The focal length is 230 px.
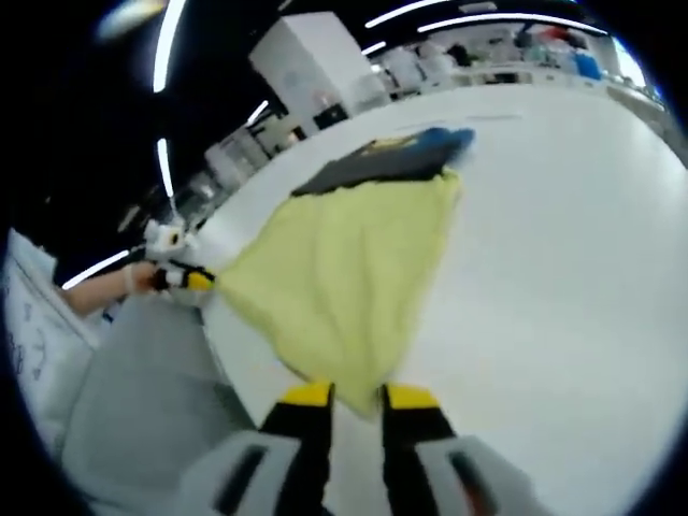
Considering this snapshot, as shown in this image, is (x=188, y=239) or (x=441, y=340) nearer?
(x=441, y=340)

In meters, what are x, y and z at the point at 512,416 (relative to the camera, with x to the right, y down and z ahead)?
(0.075, 0.067, 0.072)

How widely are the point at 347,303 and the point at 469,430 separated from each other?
0.121 m

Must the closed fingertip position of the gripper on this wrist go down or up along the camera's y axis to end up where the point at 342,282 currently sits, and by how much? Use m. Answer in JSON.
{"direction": "up", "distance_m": 0.051}

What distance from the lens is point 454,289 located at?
0.448ft

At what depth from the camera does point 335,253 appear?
22.1 cm

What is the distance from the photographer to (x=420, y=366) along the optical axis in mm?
116

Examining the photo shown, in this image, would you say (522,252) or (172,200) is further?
(172,200)

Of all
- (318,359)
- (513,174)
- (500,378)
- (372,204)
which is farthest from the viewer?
(372,204)

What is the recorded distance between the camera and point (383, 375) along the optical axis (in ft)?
0.390

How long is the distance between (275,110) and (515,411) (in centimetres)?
397.7

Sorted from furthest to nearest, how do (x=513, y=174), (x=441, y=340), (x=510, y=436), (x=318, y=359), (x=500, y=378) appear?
(x=513, y=174), (x=318, y=359), (x=441, y=340), (x=500, y=378), (x=510, y=436)

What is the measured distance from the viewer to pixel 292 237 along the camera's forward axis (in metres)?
0.301

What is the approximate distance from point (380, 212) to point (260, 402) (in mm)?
215

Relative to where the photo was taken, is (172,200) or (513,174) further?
(172,200)

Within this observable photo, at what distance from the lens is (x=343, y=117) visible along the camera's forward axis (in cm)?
229.8

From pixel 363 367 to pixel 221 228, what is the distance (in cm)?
82.6

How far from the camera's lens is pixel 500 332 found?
0.339 ft

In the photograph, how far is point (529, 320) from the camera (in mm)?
97

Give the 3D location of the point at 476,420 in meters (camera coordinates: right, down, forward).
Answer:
(0.059, 0.070, 0.081)

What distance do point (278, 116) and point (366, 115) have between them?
2.788 metres

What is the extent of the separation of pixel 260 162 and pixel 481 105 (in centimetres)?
653.5

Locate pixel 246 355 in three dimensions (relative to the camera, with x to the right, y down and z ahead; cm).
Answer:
(-10.6, 7.7, 19.6)

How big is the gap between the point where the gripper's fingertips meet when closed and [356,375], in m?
0.011

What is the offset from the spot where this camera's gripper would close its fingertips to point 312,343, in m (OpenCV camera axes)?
(-0.042, -0.007, 0.031)

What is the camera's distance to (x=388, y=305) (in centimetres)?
14.6

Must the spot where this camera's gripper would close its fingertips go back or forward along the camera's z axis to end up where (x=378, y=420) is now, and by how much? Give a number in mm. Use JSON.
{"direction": "back", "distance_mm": 22}
